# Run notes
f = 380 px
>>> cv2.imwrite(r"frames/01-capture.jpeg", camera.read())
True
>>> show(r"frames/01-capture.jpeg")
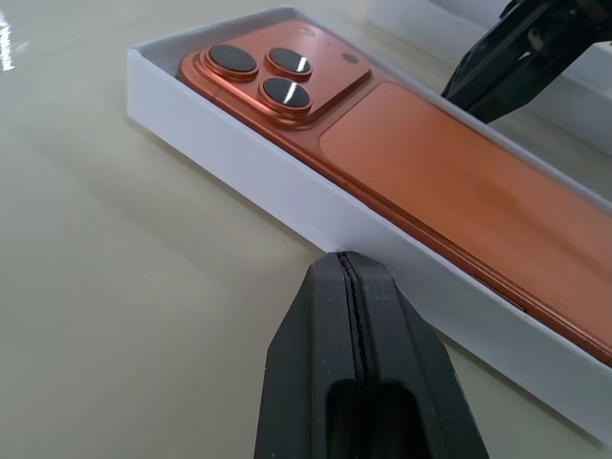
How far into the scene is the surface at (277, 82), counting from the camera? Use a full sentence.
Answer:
The estimated depth of the surface at (277, 82) from the camera is 105 millimeters.
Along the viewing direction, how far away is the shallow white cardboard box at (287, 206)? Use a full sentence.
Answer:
The shallow white cardboard box at (287, 206) lies at roughly 98 millimeters from the camera.
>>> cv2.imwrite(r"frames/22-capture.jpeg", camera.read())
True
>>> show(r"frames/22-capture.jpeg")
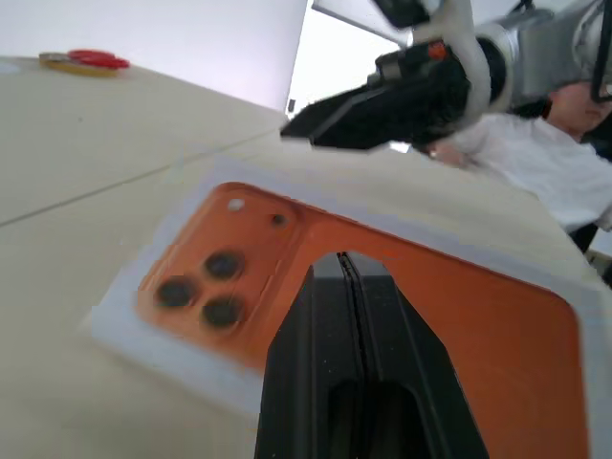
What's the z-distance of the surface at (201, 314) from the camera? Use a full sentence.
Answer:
From where the picture was taken, the surface at (201, 314) is about 156 millimeters away.
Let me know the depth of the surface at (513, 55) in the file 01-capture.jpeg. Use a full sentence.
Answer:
The distance from the camera to the surface at (513, 55) in the file 01-capture.jpeg is 154 millimeters.
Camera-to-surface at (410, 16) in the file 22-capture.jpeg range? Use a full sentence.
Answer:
The surface at (410, 16) in the file 22-capture.jpeg has a depth from the camera of 219 millimeters.
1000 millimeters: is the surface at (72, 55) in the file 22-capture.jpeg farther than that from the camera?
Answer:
no
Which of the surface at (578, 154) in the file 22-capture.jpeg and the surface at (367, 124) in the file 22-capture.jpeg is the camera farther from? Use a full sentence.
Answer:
Comparing the surface at (367, 124) in the file 22-capture.jpeg and the surface at (578, 154) in the file 22-capture.jpeg, the more distant object is the surface at (578, 154) in the file 22-capture.jpeg.
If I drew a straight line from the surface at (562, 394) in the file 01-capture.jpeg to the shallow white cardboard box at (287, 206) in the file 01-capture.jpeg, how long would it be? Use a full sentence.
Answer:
The 3D distance between the surface at (562, 394) in the file 01-capture.jpeg and the shallow white cardboard box at (287, 206) in the file 01-capture.jpeg comes to 84 millimeters.
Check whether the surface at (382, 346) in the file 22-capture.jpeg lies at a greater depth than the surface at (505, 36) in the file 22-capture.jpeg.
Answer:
no
